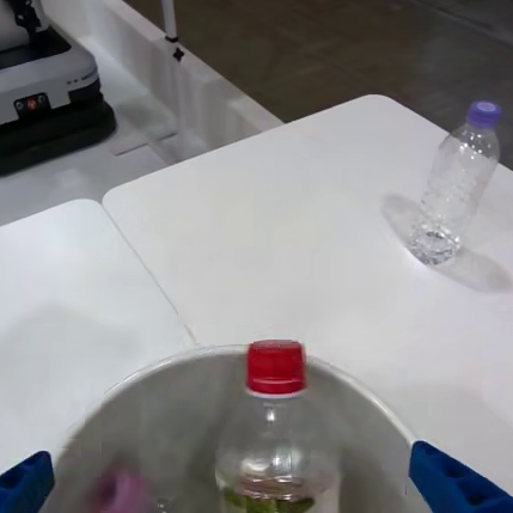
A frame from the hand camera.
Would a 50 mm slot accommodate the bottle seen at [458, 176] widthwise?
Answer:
no
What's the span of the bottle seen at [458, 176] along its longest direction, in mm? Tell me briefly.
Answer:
208 mm or so.
